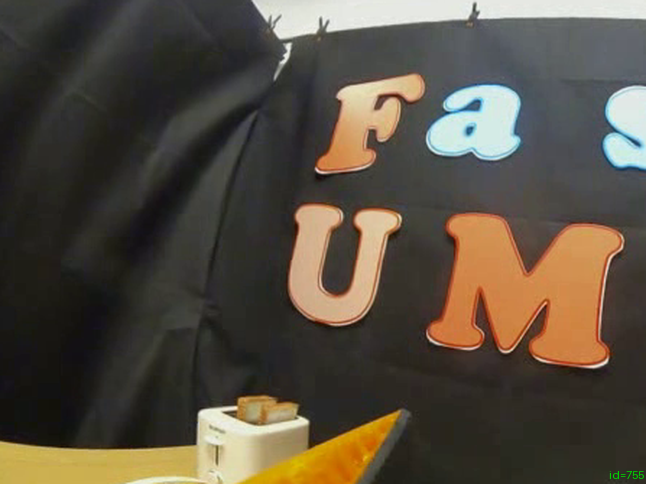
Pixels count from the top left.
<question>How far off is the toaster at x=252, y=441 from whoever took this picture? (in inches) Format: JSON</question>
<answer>{"result_in": 26.0}</answer>
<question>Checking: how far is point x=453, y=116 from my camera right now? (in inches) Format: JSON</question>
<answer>{"result_in": 39.6}</answer>
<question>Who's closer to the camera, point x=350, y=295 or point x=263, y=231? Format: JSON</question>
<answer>{"result": "point x=350, y=295"}</answer>
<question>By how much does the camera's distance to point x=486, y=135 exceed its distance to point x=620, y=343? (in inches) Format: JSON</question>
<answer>{"result_in": 11.2}</answer>
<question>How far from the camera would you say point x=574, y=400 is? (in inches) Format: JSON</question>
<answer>{"result_in": 26.5}</answer>
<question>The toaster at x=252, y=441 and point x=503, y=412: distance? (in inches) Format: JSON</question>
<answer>{"result_in": 17.0}</answer>
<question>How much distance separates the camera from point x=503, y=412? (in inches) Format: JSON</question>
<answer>{"result_in": 28.9}</answer>
